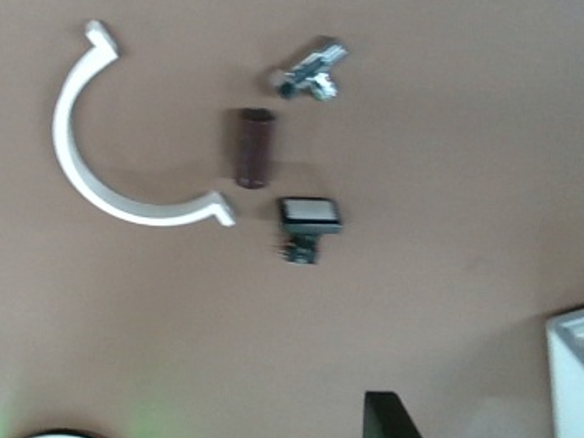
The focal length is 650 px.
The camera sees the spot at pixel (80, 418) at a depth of 669 mm.
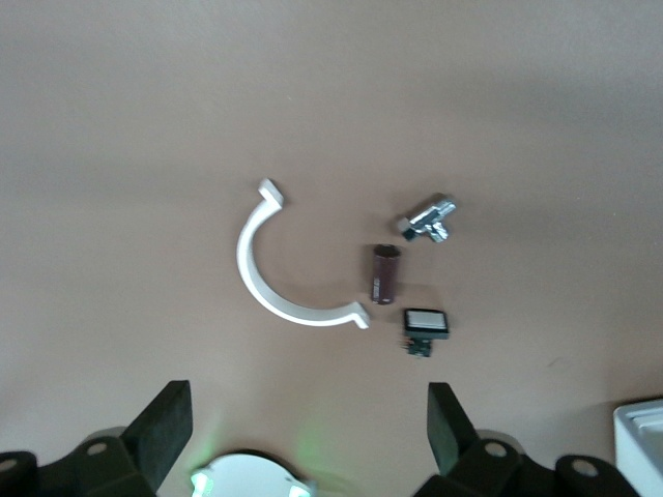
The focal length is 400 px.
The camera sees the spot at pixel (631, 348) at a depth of 480 mm.
